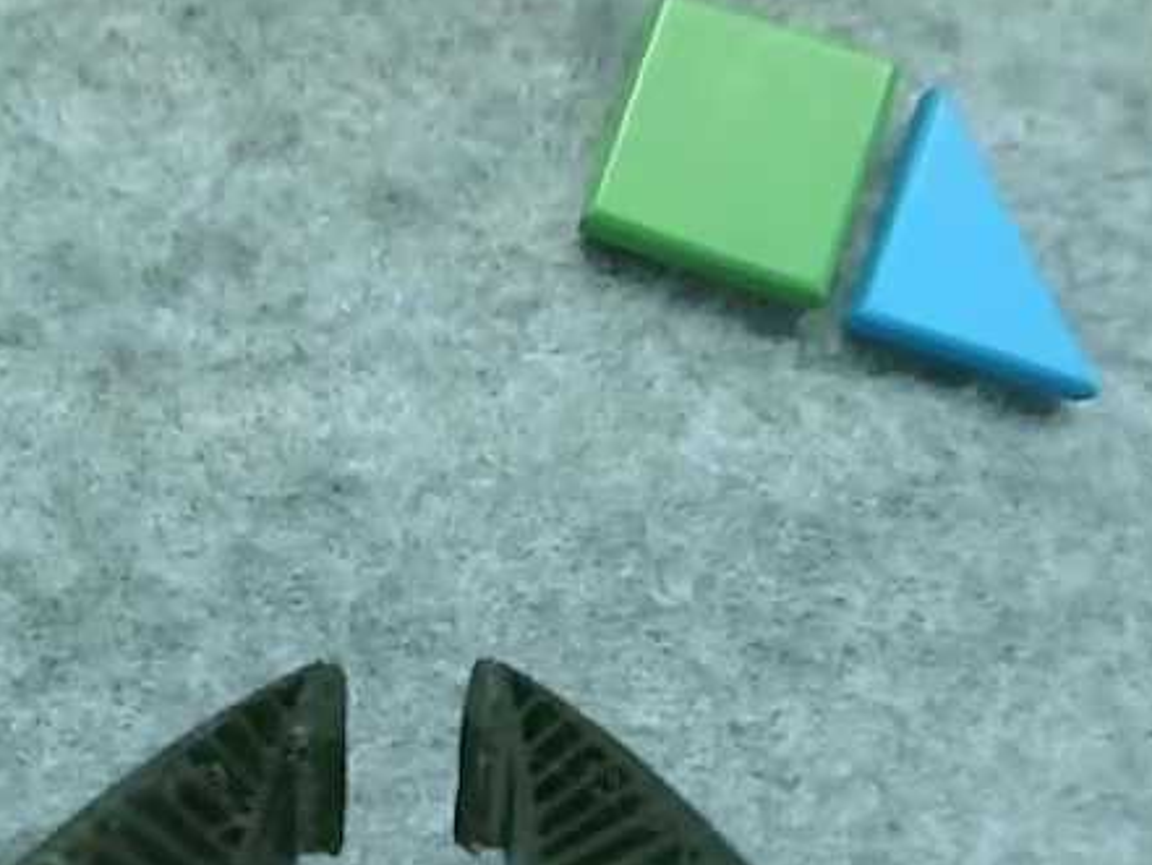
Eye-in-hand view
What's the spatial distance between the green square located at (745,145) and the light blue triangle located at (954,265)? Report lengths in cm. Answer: Estimated: 3.4cm.
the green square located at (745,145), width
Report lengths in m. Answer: It measures about 0.035m.
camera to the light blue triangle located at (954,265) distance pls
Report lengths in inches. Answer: It's about 6.5in away.
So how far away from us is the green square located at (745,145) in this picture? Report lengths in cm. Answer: Close to 16.4cm.
